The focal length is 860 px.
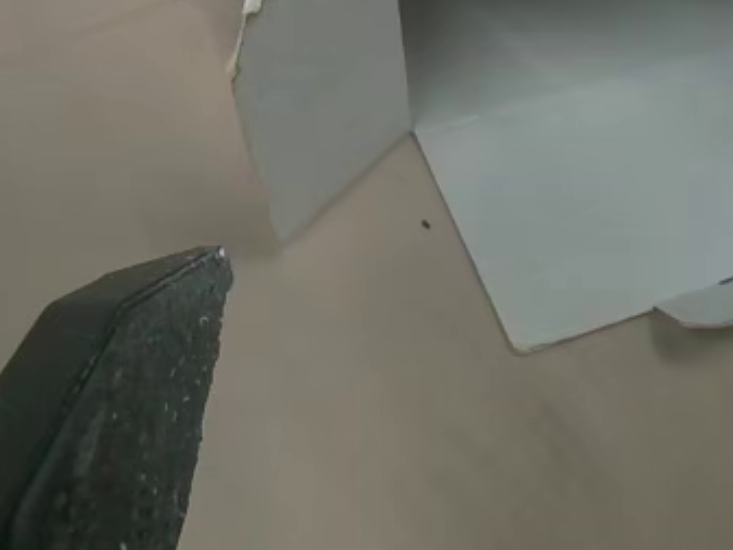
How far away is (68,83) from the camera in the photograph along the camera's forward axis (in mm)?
305

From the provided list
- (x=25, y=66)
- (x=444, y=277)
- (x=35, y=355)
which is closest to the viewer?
(x=35, y=355)

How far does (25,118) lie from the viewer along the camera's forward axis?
0.970 feet

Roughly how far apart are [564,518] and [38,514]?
14.4cm

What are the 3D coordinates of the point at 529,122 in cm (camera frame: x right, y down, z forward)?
(5.1, -4.8, 26.4)

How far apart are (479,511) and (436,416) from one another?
0.086 ft

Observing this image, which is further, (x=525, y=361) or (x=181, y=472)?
(x=525, y=361)

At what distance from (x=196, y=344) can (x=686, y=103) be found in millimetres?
217

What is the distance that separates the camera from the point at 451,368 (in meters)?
0.214

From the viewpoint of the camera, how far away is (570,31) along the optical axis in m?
0.289

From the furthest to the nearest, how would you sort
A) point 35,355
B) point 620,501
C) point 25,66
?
point 25,66 → point 620,501 → point 35,355

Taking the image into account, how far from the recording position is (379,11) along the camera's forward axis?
0.738 feet

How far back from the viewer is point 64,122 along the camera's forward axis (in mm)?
292

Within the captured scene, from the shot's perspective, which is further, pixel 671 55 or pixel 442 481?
pixel 671 55

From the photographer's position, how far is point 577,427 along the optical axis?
0.198 metres

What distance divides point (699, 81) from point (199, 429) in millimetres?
230

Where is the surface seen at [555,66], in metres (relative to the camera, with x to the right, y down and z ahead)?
(0.063, -0.071, 0.279)

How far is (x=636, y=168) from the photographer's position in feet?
0.812

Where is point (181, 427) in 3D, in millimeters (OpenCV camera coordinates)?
(-18, 15, 88)

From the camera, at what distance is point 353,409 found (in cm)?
21.0

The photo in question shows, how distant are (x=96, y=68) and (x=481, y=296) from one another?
16.8 cm

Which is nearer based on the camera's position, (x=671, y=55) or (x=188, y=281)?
(x=188, y=281)

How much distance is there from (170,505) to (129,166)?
206 millimetres
